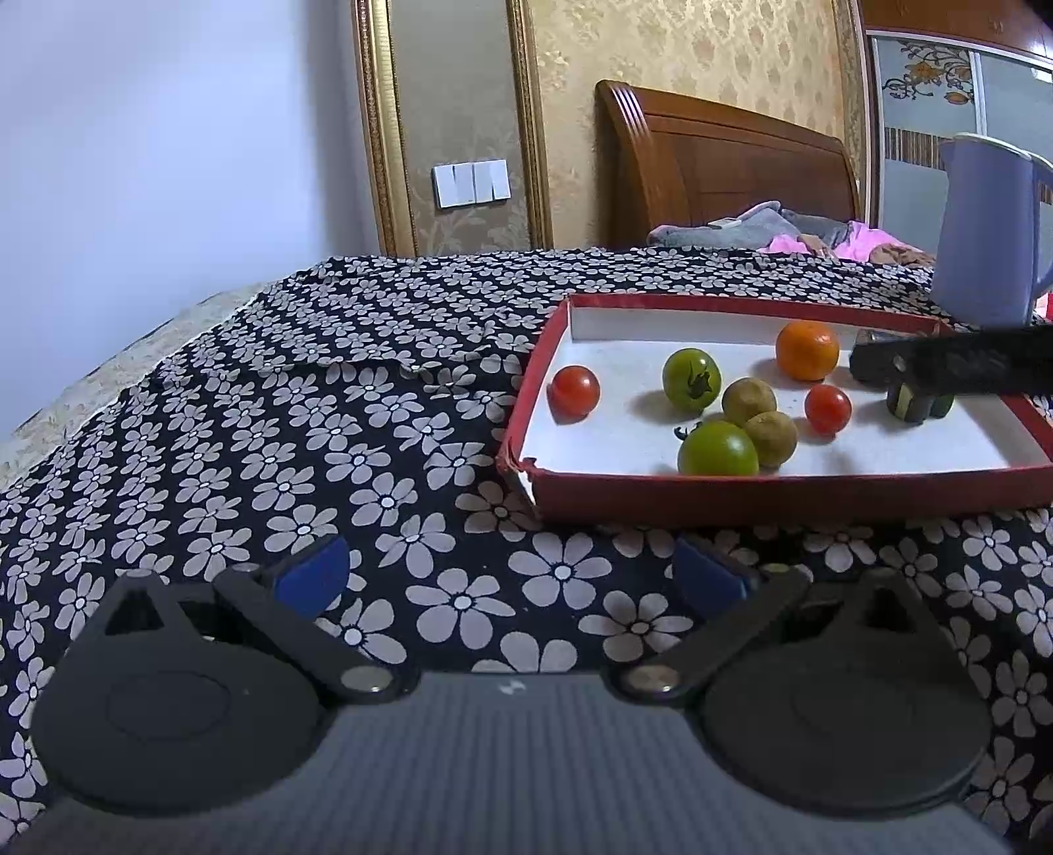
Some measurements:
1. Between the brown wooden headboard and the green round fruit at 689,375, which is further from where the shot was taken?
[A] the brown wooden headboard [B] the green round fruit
[A]
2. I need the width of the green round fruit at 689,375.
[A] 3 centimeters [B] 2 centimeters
[A]
